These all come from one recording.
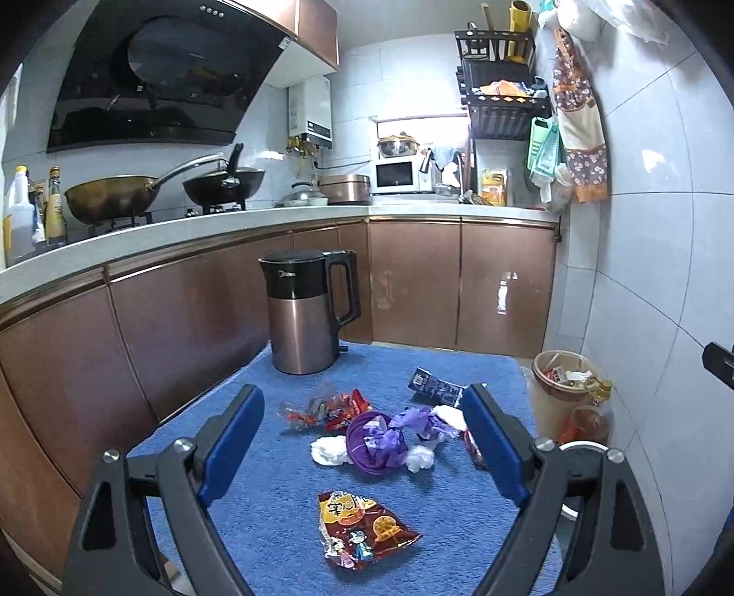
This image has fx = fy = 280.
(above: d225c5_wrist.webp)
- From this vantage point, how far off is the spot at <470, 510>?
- About 248 mm.
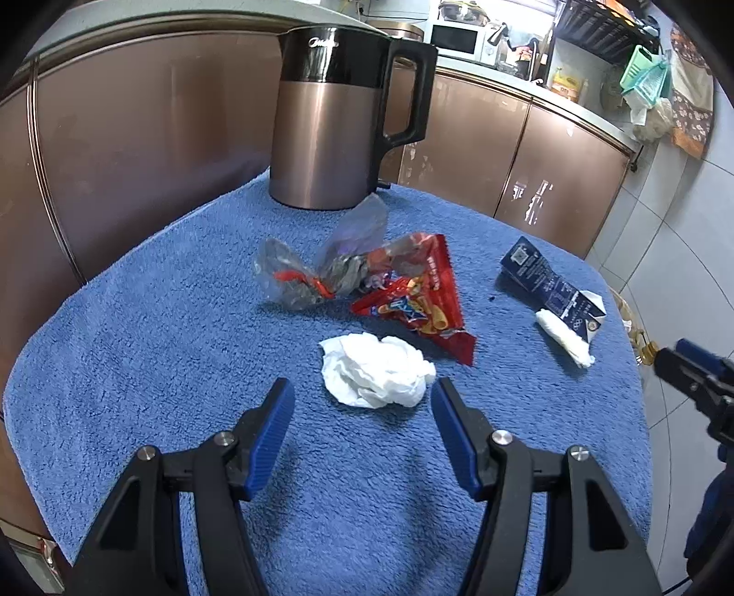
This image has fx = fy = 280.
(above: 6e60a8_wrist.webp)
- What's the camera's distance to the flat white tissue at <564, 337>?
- It's 204 mm away.
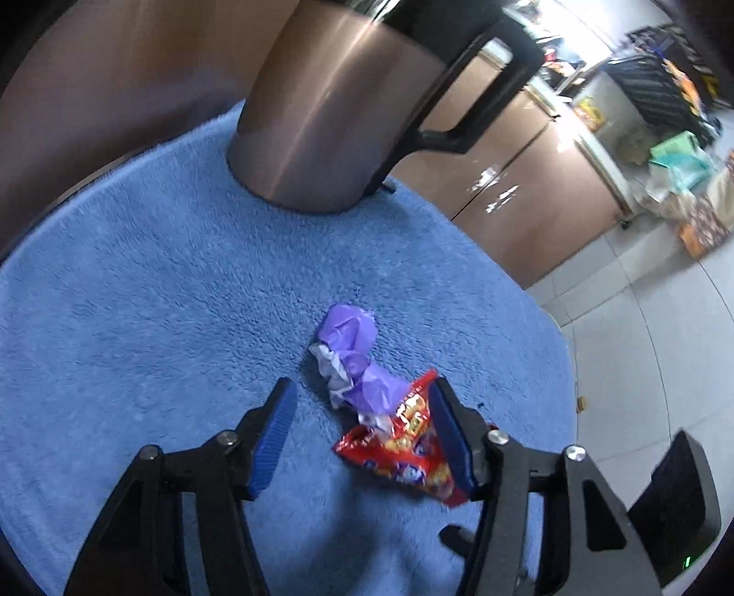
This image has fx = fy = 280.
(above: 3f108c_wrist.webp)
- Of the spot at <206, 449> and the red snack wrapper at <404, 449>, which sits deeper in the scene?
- My answer is the red snack wrapper at <404, 449>.
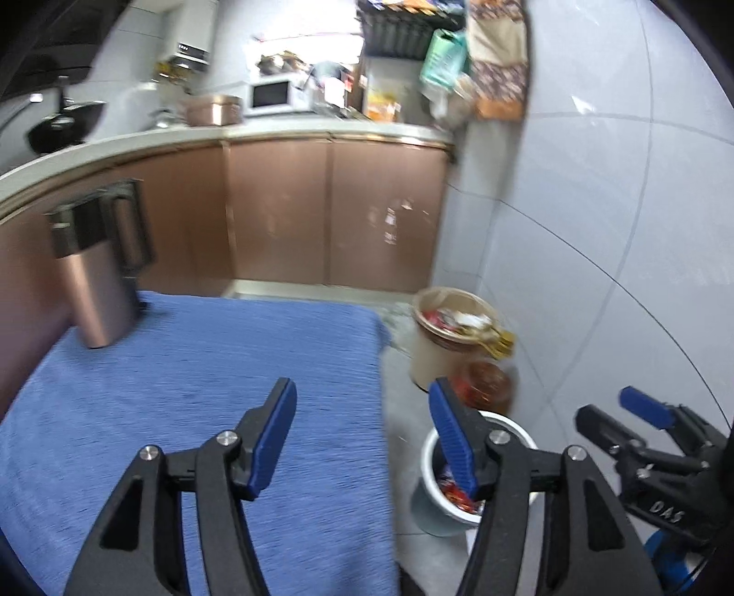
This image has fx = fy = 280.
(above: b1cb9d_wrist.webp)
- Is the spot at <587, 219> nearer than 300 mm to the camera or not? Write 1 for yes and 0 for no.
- 0
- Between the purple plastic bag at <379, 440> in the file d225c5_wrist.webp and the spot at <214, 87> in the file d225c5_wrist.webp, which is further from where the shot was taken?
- The spot at <214, 87> in the file d225c5_wrist.webp sits farther back.
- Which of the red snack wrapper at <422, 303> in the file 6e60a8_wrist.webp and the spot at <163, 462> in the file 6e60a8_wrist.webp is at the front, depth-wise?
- the spot at <163, 462> in the file 6e60a8_wrist.webp
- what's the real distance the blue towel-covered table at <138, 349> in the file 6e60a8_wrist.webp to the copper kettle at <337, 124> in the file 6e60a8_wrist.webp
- ~302 mm
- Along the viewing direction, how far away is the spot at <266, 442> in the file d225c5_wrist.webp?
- It's about 379 mm away.
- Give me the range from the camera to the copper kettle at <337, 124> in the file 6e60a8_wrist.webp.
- Approximately 273 mm.
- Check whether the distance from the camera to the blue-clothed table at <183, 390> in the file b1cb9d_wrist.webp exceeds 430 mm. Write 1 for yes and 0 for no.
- 0
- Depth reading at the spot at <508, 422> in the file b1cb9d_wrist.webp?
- About 503 mm.
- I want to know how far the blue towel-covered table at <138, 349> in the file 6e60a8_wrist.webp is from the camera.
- The camera is 162 mm from the blue towel-covered table at <138, 349> in the file 6e60a8_wrist.webp.
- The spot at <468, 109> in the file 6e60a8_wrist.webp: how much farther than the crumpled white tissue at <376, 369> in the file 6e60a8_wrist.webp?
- About 664 mm.
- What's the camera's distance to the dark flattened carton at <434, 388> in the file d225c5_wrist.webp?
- 450 mm or so.
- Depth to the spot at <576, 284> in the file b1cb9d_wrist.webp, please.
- Depth: 454 mm.
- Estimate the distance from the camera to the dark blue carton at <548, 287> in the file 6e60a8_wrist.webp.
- It's roughly 238 mm from the lens.
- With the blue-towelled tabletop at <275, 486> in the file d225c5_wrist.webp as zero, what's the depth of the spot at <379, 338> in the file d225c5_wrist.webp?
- The spot at <379, 338> in the file d225c5_wrist.webp is 1237 mm farther back.
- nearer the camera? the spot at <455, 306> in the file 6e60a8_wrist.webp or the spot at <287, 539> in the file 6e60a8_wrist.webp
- The spot at <287, 539> in the file 6e60a8_wrist.webp, by the look of it.
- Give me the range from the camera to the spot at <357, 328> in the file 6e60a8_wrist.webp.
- Roughly 209 mm from the viewpoint.
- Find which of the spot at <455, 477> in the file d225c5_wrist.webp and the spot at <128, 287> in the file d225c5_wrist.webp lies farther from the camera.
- The spot at <128, 287> in the file d225c5_wrist.webp, by depth.
